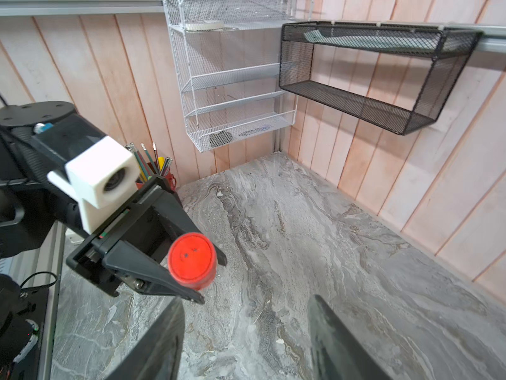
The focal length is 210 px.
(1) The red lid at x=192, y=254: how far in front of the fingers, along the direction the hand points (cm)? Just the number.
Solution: 5.0
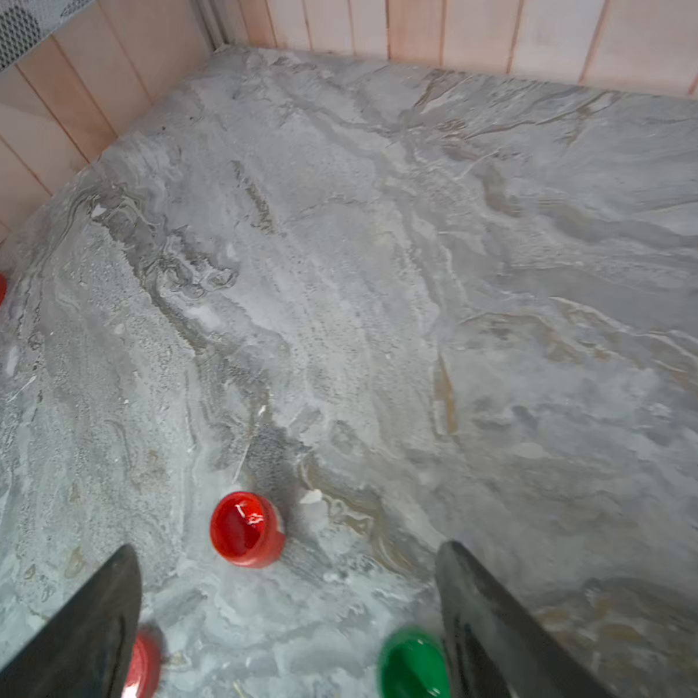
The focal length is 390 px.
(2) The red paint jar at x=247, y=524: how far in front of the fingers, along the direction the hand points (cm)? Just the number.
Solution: 8.7
